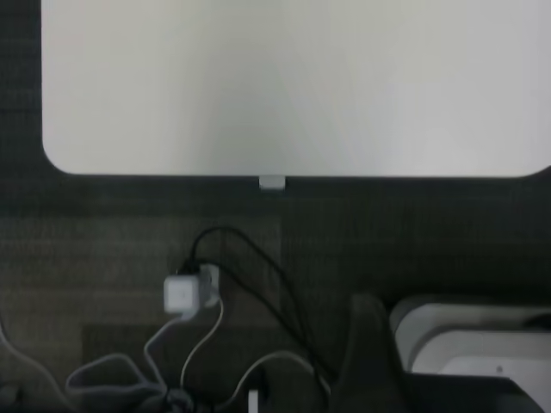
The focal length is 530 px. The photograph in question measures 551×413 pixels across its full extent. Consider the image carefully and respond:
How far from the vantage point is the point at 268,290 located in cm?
117.4

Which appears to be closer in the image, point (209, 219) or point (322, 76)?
point (322, 76)

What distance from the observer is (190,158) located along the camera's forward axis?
1.491 ft

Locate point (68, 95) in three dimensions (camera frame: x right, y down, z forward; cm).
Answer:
(-18.5, -10.3, 46.3)

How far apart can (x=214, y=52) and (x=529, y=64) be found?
256mm

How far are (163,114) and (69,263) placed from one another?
872 millimetres

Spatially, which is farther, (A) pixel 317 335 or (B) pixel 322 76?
(A) pixel 317 335

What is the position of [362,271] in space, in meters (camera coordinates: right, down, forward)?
(0.179, 0.129, 1.156)

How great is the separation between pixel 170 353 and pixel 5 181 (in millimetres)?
551

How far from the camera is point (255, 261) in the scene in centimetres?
117.7

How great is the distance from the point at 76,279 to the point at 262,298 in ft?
1.40

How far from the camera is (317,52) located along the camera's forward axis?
440mm

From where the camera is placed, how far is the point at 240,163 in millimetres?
450

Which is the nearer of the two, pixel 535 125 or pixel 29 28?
pixel 535 125

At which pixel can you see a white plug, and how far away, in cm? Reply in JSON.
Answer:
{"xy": [185, 292], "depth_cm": 101.6}

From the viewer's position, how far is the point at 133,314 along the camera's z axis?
1.20 m

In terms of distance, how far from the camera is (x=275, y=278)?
3.848 feet

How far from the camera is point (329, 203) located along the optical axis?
1161 mm
